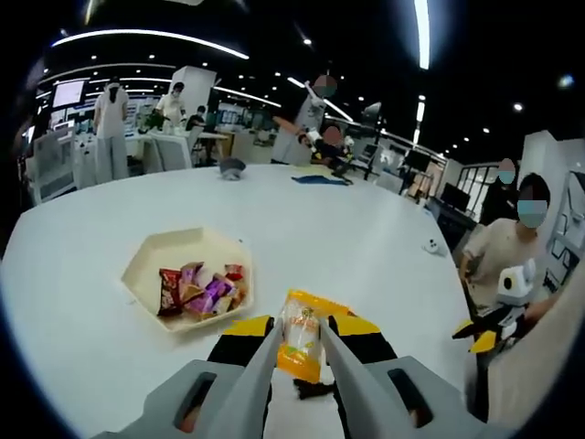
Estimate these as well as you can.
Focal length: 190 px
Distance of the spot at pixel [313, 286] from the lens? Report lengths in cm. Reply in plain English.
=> Somewhere near 33.3 centimeters.
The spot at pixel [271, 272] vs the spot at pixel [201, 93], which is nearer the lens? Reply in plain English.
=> The spot at pixel [271, 272] is closest.
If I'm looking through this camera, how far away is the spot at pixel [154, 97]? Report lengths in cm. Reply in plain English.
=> Depth: 342.7 centimeters.
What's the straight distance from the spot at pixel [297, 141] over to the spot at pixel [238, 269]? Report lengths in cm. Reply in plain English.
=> Straight line: 117.8 centimeters.
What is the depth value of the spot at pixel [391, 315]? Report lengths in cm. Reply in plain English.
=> Close to 30.0 centimeters.
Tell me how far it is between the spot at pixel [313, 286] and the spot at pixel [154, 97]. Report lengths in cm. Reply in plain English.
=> About 636.1 centimeters, straight-line.
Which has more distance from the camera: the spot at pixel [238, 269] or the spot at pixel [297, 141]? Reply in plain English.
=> The spot at pixel [297, 141], by depth.
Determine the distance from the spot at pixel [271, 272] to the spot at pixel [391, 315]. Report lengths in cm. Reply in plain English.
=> It's about 23.9 centimeters.
